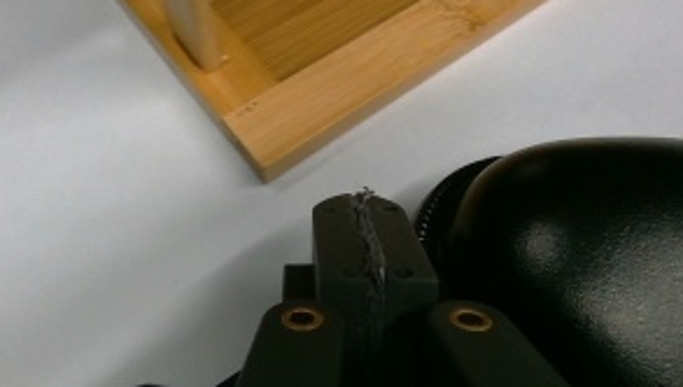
- the point at (59, 73) to the point at (630, 50) dist (centimetres): 18.3
- the point at (134, 285) to the point at (50, 334) dist (centimetres): 2.3
- the point at (334, 180) to the point at (474, 8) dist (centimetres): 7.1
- the point at (134, 285) camera depth (centimetres): 12.9
